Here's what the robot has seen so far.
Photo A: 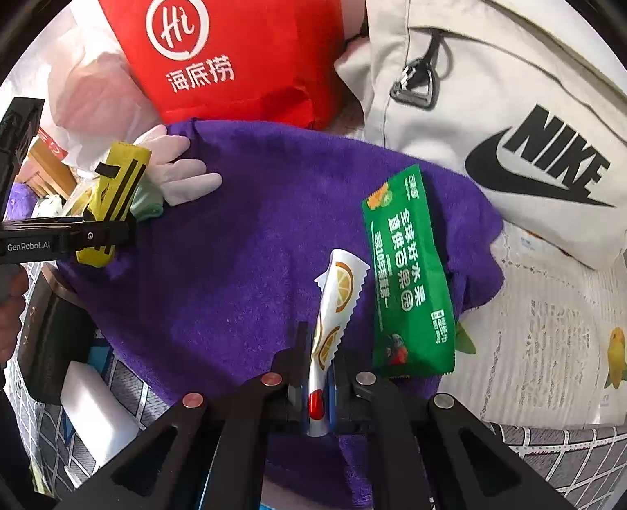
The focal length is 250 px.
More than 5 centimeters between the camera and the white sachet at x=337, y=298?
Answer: yep
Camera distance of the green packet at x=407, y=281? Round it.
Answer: 12 centimeters
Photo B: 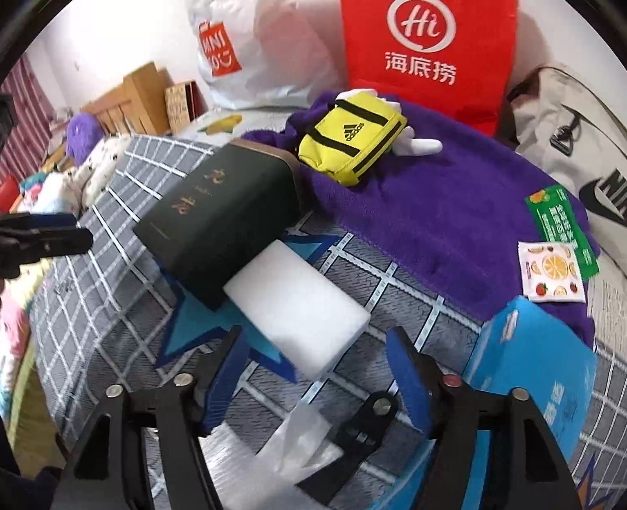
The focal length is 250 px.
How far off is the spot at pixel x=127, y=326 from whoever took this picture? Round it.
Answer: 17 centimeters
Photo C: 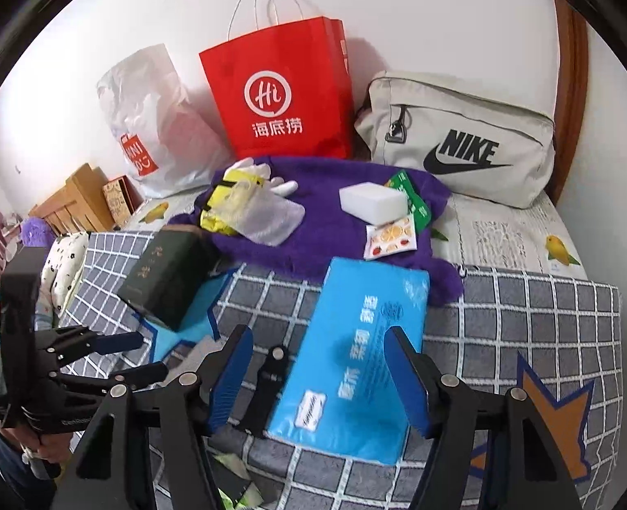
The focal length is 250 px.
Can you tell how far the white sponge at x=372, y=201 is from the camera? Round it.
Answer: 29 centimeters
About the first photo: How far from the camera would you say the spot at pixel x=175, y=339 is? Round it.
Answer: 15 centimeters
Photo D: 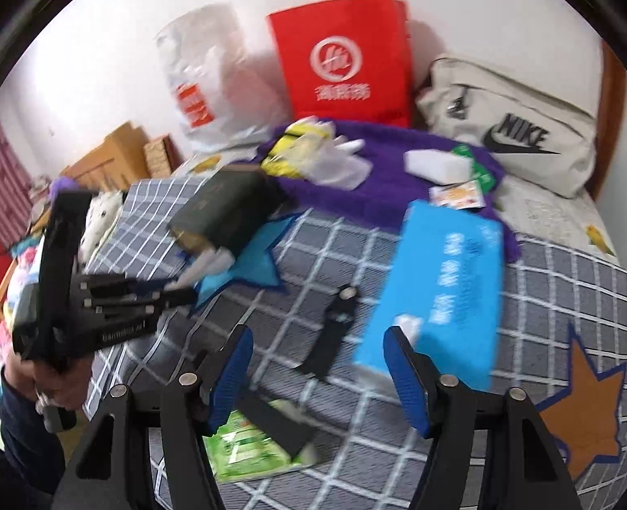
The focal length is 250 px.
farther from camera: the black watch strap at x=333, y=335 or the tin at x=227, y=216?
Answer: the tin
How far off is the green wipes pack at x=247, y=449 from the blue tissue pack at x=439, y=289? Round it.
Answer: 17 centimeters
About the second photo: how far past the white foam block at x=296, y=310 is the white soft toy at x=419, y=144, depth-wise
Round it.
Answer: 9 centimeters
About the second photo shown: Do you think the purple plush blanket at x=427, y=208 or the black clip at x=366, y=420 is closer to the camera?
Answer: the black clip
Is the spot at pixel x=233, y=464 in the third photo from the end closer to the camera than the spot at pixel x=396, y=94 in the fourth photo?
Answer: yep
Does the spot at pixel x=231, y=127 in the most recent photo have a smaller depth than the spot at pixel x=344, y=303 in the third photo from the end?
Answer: nope
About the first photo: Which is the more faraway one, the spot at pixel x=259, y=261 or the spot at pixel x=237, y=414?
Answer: the spot at pixel x=259, y=261
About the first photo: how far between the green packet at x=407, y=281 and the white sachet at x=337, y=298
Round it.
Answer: 5 centimeters
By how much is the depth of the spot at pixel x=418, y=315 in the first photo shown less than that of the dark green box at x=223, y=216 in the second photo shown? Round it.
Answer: 4 centimeters
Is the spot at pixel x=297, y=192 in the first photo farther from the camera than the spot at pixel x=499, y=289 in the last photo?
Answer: yep
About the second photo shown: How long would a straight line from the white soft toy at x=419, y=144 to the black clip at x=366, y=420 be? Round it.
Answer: 25 centimeters
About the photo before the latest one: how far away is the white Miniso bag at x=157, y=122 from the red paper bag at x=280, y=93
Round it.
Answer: 22 centimeters
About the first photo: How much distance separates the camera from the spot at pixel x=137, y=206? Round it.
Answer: 18 centimeters
